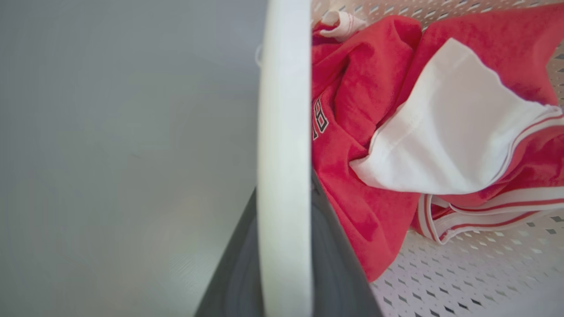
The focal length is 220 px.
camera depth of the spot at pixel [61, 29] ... 0.257 metres
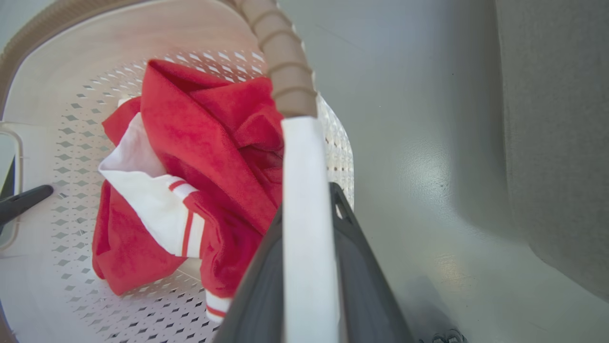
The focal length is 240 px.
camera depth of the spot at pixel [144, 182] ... 0.154 metres
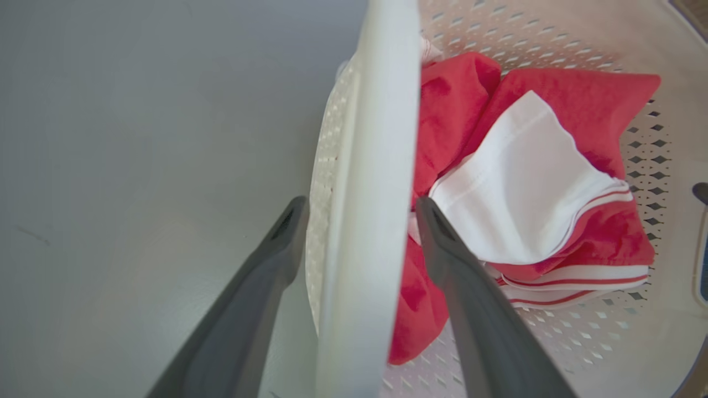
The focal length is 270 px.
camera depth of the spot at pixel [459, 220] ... 0.137 metres
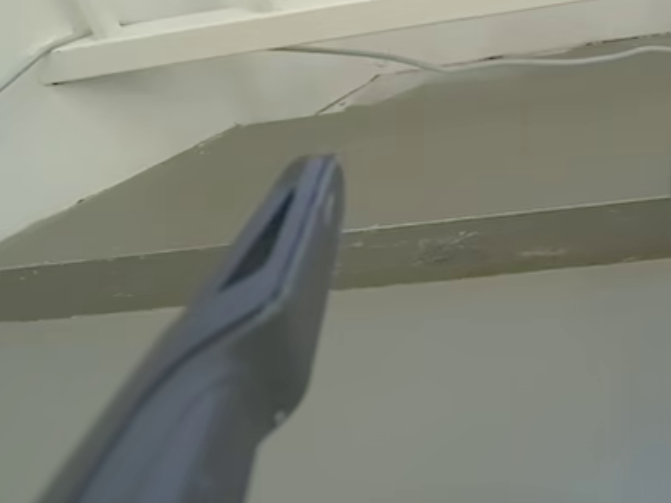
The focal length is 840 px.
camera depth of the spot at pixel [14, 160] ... 0.988 metres
